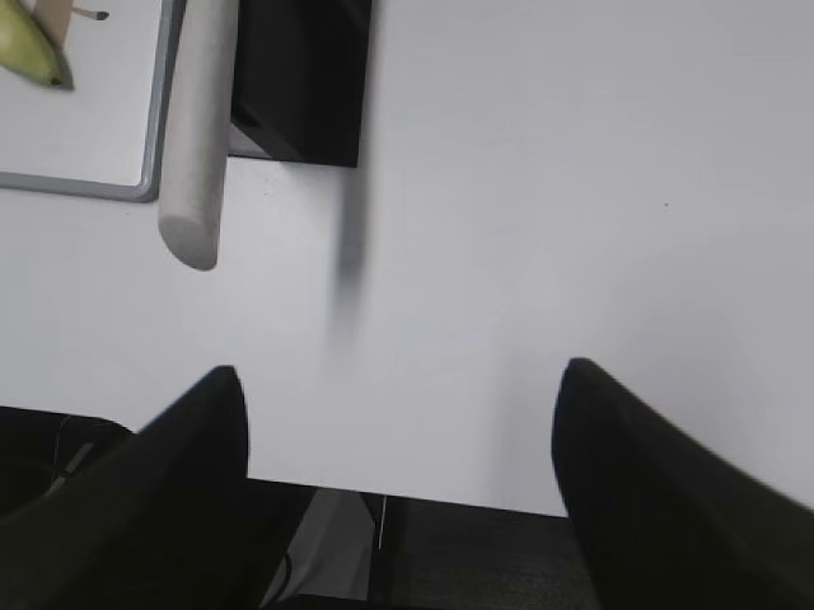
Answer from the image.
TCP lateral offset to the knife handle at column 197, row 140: 70 mm to the left
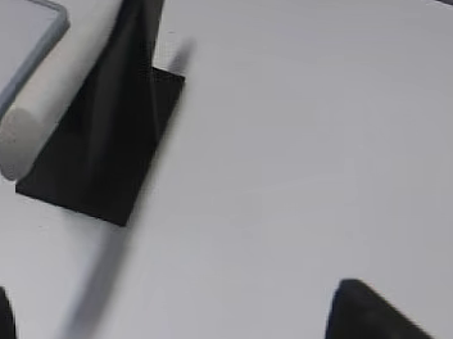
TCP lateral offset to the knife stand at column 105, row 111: 37 mm to the left
